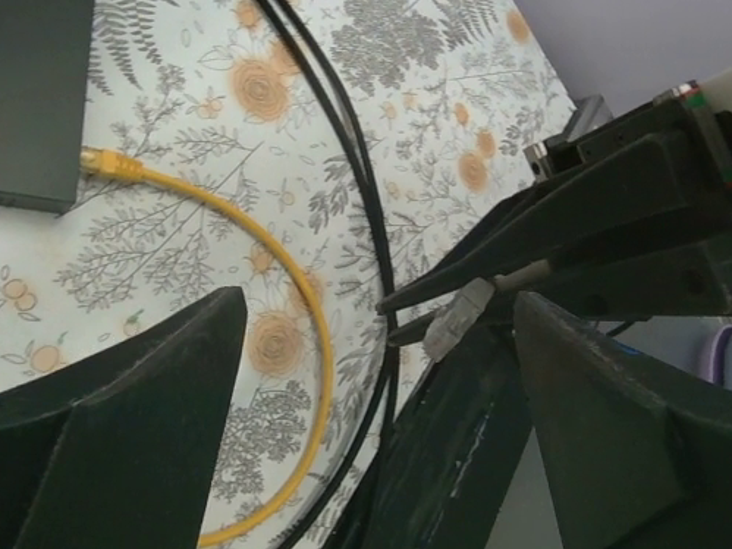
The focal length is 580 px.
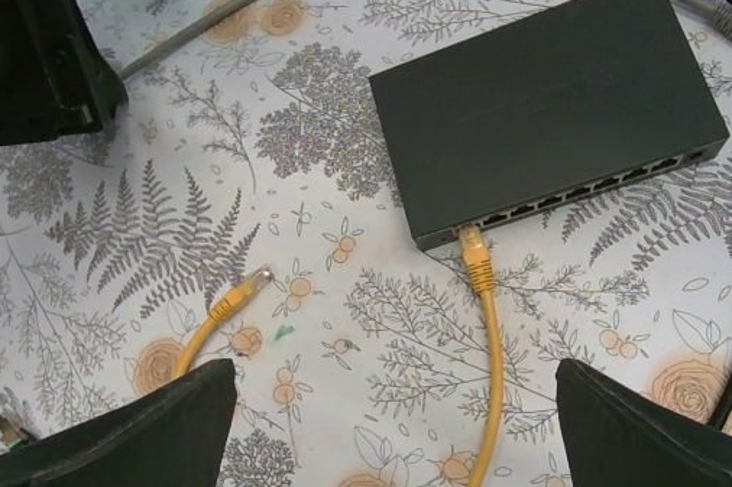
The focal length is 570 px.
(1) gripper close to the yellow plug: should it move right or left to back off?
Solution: left
